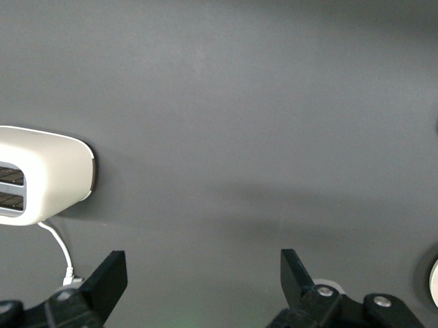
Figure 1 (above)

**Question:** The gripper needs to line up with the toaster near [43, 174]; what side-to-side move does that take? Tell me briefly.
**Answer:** Estimate: 26.2 cm left.

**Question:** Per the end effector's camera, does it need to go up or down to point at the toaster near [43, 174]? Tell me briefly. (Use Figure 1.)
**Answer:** Head up to aim at the toaster near [43, 174].

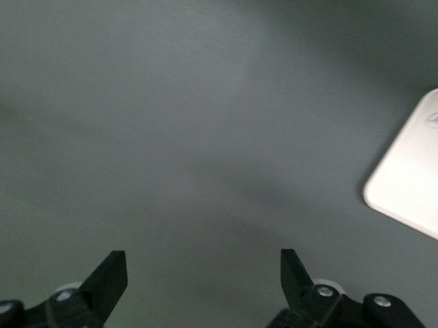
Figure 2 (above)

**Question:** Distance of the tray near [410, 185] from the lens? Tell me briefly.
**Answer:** Roughly 44.2 cm from the viewpoint.

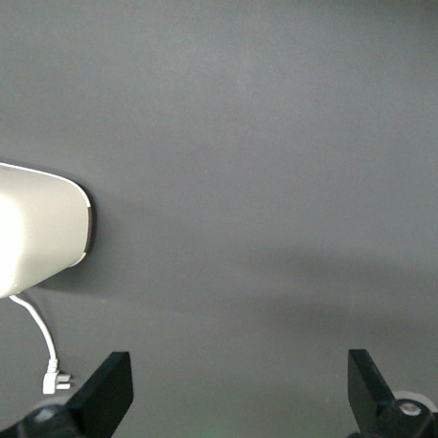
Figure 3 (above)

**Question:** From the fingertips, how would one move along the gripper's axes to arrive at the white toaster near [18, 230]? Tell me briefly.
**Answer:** Looks like 25.5 cm left, 4.6 cm up and 23.7 cm forward.

